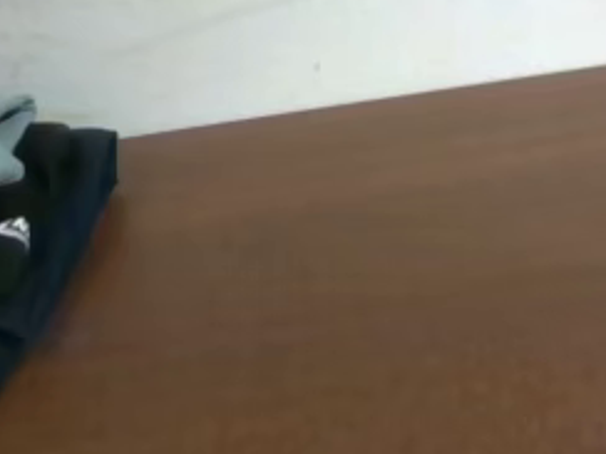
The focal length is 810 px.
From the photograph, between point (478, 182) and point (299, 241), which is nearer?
point (299, 241)

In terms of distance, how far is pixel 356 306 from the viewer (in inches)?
16.26

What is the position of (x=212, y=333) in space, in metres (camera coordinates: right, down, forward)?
(-0.046, 0.053, 0.398)

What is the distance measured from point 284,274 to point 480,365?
11.9cm

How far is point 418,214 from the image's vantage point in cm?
48.8

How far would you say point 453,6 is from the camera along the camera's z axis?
0.622 meters

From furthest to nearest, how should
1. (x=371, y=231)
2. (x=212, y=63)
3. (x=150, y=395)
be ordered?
(x=212, y=63), (x=371, y=231), (x=150, y=395)

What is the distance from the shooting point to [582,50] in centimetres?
66.2

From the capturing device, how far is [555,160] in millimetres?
537

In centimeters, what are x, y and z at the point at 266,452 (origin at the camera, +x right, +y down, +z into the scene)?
(-1.5, 9.2, 33.0)

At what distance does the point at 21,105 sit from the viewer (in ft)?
1.533

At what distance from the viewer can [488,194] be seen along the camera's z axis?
19.83 inches

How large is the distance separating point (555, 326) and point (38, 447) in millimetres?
242

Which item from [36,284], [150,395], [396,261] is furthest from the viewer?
[396,261]

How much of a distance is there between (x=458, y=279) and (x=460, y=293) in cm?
1.3

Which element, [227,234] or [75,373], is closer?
[75,373]

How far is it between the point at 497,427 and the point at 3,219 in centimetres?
26.4

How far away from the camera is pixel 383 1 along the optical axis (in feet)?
1.997

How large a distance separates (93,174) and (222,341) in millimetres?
150

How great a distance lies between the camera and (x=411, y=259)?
0.447 meters

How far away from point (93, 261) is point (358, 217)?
159 millimetres

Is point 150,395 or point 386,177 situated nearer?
point 150,395

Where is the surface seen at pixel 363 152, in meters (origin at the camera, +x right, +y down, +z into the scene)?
(0.040, -0.051, 0.562)
